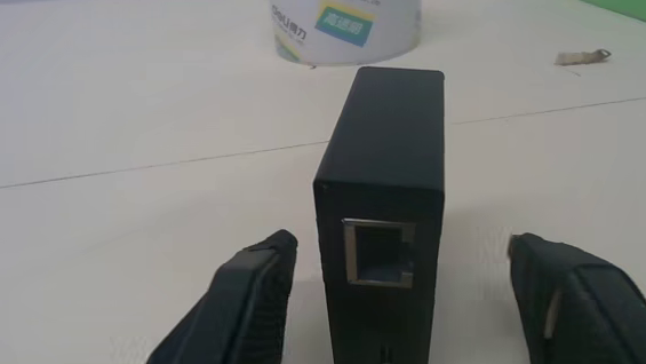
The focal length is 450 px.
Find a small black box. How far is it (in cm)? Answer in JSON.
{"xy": [380, 180], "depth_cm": 7.4}
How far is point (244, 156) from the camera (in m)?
0.202
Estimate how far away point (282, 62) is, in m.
0.289
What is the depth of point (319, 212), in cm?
7.8
